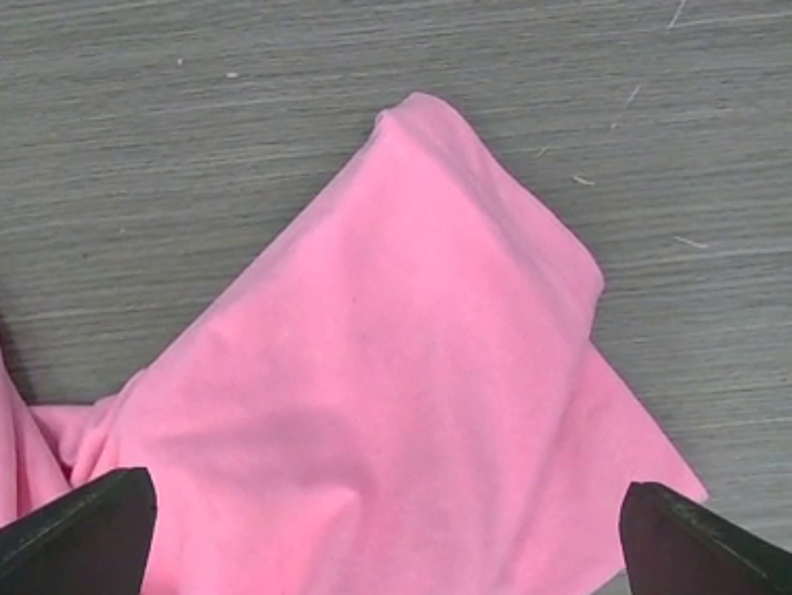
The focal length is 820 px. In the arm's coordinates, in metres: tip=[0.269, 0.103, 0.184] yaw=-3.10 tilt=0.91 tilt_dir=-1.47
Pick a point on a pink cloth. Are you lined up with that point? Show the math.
Pink cloth: at (390, 441)
Where the gripper would land if lowered straight down: (417, 462)
Error right in the image ≈ -0.010 m
Error up in the image ≈ 0.007 m
Image right, in the arm's axes = (cos(yaw), sin(yaw)) = (cos(-3.10), sin(-3.10)) = (-0.999, -0.042)
Image up, in the arm's axes = (-sin(yaw), cos(yaw)) = (0.042, -0.999)
Move = error right × image right + error up × image up = -0.010 × (-0.999, -0.042) + 0.007 × (0.042, -0.999) = (0.010, -0.007) m
Goal = tip + move = (0.269, 0.103) + (0.010, -0.007) = (0.279, 0.096) m
Distance to move = √(0.010² + (-0.007)²) = 0.012 m
Lined up (within 0.02 m)? 0.012 < 0.02, so yes
